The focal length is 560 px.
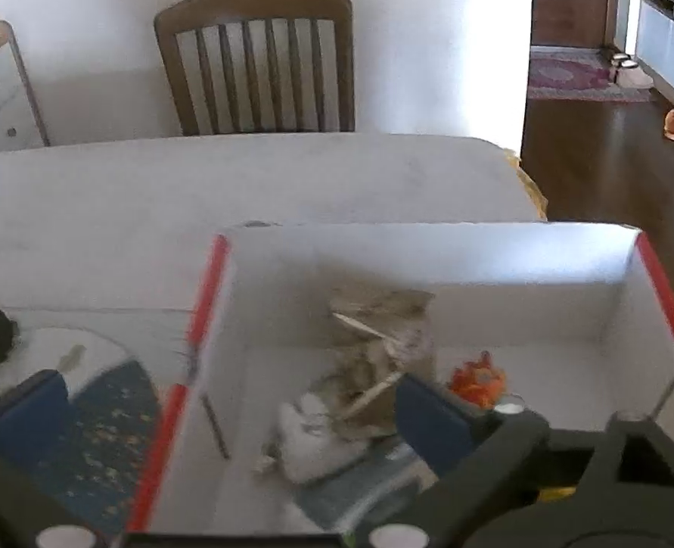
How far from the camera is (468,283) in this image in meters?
0.377

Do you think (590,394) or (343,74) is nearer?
(590,394)

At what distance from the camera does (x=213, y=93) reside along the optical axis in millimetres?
1302

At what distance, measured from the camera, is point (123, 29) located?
1.215 m

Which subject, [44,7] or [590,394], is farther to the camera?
[44,7]

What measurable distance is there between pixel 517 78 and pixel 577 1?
1845 millimetres

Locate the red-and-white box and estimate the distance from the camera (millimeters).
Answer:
(656, 276), 311 millimeters

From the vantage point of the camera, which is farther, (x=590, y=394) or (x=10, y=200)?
(x=10, y=200)

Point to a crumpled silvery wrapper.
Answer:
(380, 329)

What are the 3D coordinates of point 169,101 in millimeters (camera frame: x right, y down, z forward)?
(-421, -444, 1351)

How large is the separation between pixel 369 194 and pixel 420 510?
1.695 ft

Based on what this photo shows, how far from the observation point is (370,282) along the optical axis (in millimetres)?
380

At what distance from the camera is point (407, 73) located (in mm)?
1324

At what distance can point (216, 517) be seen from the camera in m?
0.321

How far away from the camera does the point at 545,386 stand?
1.262 ft

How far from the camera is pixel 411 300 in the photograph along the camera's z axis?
383 millimetres

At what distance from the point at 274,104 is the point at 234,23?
9.06 inches

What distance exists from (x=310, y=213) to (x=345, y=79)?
0.786 meters

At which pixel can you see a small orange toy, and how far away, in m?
(478, 380), 0.374 m

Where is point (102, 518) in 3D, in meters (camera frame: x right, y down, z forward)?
(-0.145, 0.161, 0.318)
